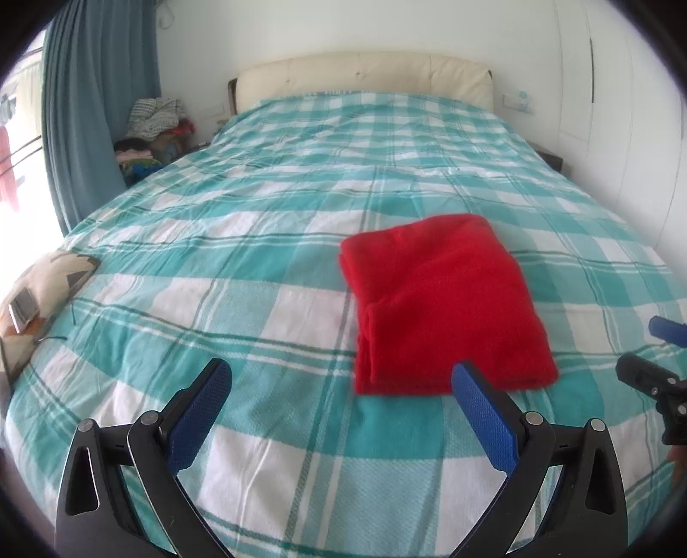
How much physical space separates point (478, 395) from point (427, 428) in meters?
0.10

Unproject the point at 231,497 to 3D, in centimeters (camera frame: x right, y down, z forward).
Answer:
(-7.4, 14.6, 12.6)

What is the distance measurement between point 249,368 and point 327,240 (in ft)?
0.62

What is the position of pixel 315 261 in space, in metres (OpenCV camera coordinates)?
(-0.028, -0.026, 0.310)

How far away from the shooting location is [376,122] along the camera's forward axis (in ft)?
3.44

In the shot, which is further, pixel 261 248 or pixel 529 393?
pixel 261 248

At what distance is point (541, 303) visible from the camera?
235mm

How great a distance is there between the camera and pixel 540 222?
360mm

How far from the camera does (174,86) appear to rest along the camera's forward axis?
1345mm

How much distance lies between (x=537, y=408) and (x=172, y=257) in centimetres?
48.9

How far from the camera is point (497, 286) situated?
221 millimetres

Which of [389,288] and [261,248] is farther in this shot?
[261,248]

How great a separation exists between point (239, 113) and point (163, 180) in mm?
947

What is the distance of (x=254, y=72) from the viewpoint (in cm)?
121.8

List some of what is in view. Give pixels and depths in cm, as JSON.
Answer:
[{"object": "folded red cloth", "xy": [442, 300], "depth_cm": 22.5}]

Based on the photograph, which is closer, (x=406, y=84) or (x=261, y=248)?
(x=261, y=248)

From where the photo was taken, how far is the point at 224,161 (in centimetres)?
81.7

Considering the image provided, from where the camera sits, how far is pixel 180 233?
409mm
